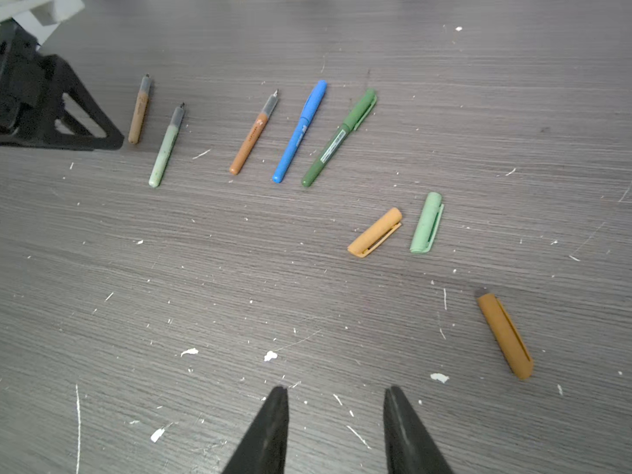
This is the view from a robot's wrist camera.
Q1. Given the fingertips' 0.23 m straight-line range, does the dark green pen at <363, 108> lie out of range? True or false?
A1. True

Q2. Taking the tan pen at <264, 115> as the fixed target, in which direction, right or left, must the dark green pen at <363, 108> travel within the frame?
A2. Left

Q3. If the gripper moves 0.7 m straight forward, do its fingertips undershoot the position level with the tan pen at <264, 115>? True or false?
A3. False

